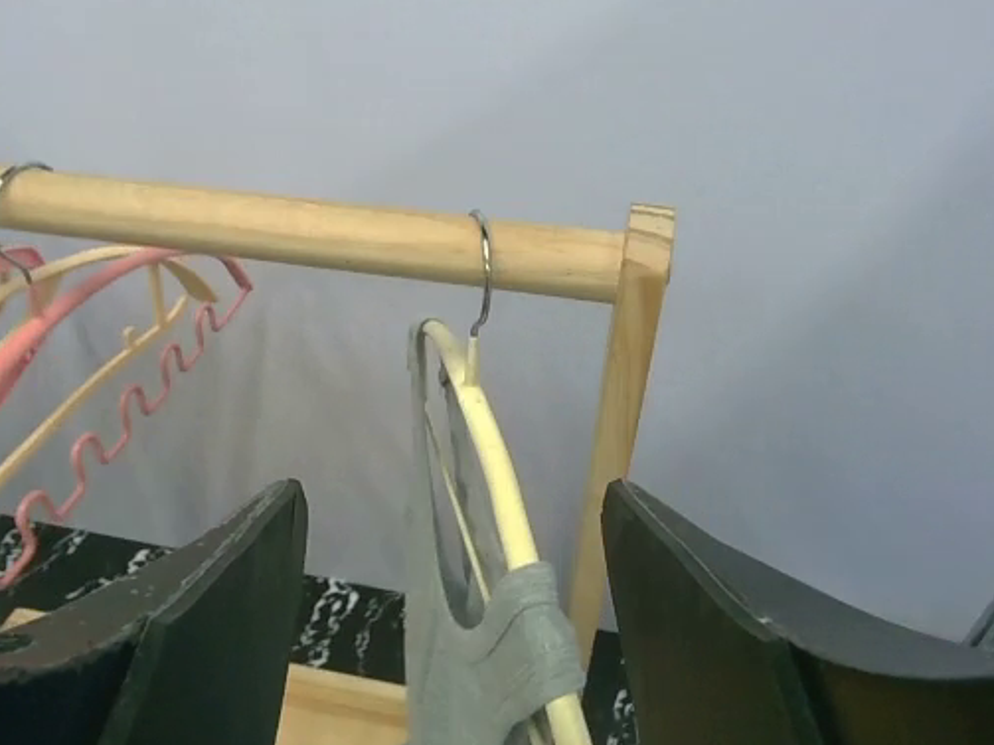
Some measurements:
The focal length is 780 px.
Operator: Lateral offset direction of the rack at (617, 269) relative to the TCP: left or right?
Robot: right
Operator: What's the along-axis gap between the gripper tips and the rack? Give it in cm.
Robot: 14.1 centimeters
